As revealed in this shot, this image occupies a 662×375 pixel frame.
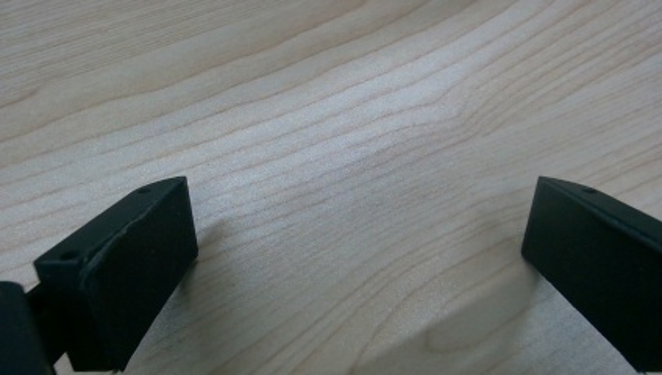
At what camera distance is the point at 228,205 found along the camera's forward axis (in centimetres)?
11.1

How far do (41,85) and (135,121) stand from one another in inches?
1.72

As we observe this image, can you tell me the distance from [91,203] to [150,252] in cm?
5.7

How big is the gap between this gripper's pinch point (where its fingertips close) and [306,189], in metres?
0.018

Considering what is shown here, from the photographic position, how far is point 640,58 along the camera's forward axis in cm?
14.2

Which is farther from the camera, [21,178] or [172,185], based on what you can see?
[21,178]

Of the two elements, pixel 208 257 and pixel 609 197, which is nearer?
pixel 609 197

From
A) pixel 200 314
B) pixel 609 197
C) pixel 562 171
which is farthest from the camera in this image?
pixel 562 171

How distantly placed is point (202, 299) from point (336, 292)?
3.9cm

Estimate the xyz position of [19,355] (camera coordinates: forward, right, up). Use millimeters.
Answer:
(45, -41, -22)

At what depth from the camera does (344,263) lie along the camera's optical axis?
10.3 centimetres

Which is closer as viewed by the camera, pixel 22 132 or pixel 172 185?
pixel 172 185

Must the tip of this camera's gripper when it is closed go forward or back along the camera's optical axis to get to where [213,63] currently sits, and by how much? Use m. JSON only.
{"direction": "forward", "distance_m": 0.025}

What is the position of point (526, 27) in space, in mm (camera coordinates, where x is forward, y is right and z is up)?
(150, 87, 72)

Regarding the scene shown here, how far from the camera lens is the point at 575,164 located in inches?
4.68

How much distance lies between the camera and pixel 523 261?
104mm

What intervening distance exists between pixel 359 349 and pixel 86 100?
132 millimetres

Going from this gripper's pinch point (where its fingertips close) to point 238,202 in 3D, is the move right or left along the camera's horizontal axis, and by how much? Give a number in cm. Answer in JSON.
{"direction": "left", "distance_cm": 4.0}

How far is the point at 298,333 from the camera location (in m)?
0.094

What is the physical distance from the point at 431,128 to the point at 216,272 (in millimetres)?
89

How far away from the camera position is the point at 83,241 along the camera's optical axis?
6.0 centimetres

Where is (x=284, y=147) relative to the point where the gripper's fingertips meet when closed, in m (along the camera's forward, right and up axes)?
(0.009, -0.026, 0.016)

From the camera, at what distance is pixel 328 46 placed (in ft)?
0.467

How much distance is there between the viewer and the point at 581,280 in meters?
0.074

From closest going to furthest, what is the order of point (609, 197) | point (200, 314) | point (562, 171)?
point (609, 197), point (200, 314), point (562, 171)

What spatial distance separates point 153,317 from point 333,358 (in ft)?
0.154

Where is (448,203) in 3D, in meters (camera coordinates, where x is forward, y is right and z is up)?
(0.112, 0.039, -0.005)
